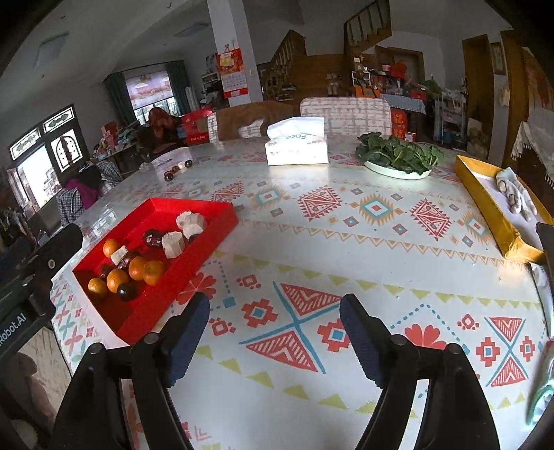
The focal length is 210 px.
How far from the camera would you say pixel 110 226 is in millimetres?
417

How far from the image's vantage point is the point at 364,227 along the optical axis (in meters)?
0.265

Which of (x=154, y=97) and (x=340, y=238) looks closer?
(x=340, y=238)

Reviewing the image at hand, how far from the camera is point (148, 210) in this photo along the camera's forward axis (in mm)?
394

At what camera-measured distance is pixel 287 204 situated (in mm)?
336

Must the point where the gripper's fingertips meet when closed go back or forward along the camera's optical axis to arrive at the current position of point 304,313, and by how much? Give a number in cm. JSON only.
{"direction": "forward", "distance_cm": 6.0}

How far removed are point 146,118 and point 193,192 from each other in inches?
241.56

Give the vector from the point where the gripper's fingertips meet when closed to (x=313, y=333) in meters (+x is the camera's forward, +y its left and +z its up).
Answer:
(0.043, -0.034, -0.047)

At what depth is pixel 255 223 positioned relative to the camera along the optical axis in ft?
1.022

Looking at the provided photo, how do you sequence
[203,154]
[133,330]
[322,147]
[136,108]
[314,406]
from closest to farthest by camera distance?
[314,406] → [133,330] → [322,147] → [203,154] → [136,108]

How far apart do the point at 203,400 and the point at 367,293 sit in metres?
0.183

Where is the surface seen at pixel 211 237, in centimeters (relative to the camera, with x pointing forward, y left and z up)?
(27.0, 8.1, 0.2)

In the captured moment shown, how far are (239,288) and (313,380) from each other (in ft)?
0.410

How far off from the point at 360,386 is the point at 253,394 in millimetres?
85

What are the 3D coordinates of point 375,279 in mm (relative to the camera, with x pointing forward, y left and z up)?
(201, -106, -42)

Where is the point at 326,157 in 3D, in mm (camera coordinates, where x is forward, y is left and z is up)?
(426, -114, 176)

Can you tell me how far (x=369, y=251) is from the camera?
0.232 m

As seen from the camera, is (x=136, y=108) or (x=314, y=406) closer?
(x=314, y=406)

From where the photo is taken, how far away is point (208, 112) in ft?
7.902

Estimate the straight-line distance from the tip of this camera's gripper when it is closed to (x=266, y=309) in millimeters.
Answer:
78

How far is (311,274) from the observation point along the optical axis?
22.4cm

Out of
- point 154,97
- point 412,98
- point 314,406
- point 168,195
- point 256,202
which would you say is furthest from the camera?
point 154,97

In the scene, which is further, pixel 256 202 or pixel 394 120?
pixel 394 120

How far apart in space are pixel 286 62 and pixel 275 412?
4496mm

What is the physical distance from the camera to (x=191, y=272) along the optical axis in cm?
24.5

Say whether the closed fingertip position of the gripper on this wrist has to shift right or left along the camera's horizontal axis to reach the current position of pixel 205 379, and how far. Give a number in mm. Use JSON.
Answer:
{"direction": "left", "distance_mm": 60}

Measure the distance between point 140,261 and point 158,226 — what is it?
5.10 inches
